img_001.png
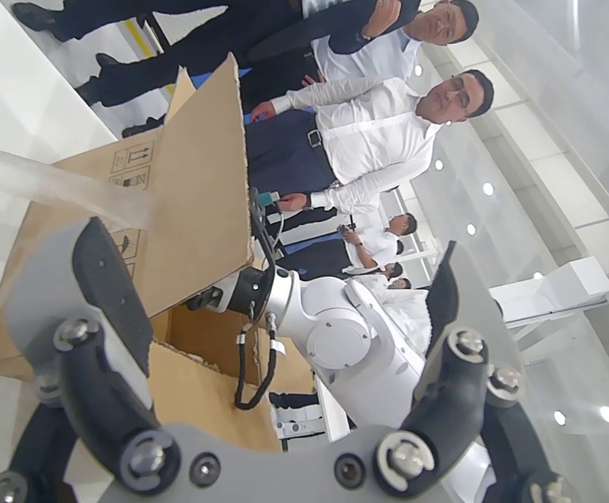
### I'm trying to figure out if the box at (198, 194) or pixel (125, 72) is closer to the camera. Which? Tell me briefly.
Closer: the box at (198, 194)

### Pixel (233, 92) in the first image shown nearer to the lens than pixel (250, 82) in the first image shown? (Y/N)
Y

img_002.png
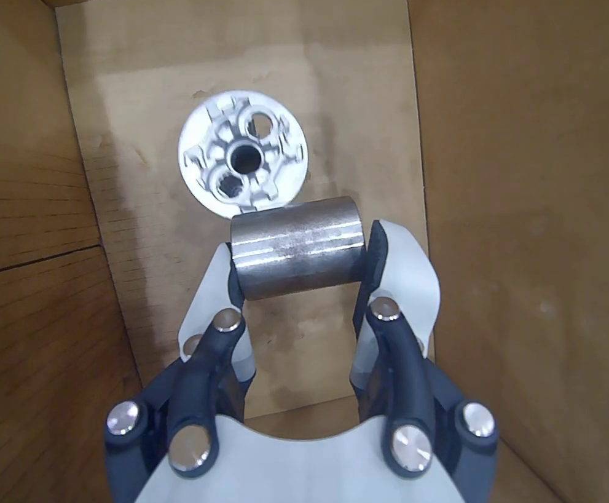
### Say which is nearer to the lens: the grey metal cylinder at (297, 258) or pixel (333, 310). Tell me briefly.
The grey metal cylinder at (297, 258) is nearer.

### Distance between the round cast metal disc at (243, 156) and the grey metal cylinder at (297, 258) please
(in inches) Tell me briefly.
Roughly 2 in in a straight line.

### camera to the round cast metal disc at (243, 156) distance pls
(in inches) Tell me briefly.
The camera is 5 in from the round cast metal disc at (243, 156).

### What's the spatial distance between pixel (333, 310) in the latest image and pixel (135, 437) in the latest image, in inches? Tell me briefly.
My estimate is 6 in.

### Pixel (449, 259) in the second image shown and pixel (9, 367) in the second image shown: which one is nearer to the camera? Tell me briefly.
Pixel (9, 367) in the second image shown is closer.

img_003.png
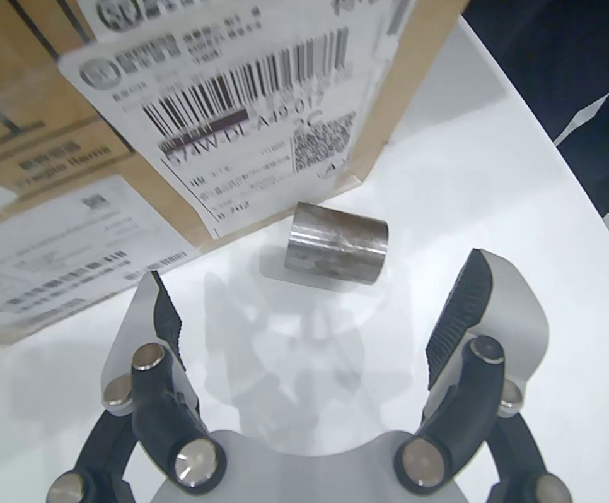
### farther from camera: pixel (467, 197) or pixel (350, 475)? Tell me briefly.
That would be pixel (467, 197).

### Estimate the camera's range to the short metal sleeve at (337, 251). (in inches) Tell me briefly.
The camera is 6 in from the short metal sleeve at (337, 251).

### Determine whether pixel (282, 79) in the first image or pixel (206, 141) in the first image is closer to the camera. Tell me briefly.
pixel (206, 141) in the first image

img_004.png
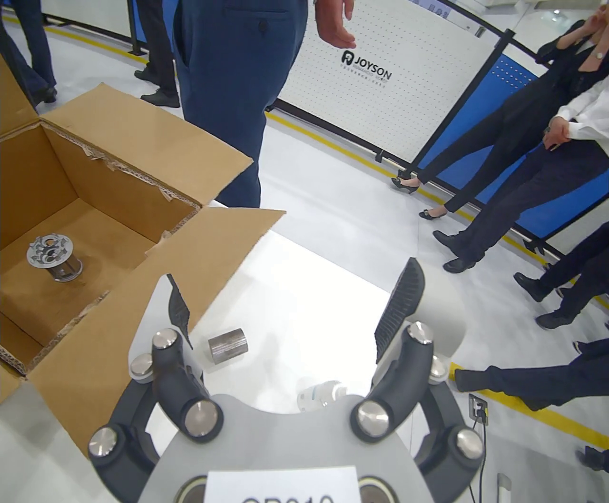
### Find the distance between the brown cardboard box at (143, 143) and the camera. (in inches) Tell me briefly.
It's about 12 in away.

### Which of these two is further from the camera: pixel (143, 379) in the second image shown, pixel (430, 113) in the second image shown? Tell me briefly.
Looks like pixel (143, 379) in the second image shown.

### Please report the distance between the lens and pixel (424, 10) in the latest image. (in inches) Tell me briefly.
About 54 in from the camera.

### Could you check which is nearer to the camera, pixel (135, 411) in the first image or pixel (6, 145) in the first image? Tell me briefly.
That would be pixel (135, 411) in the first image.

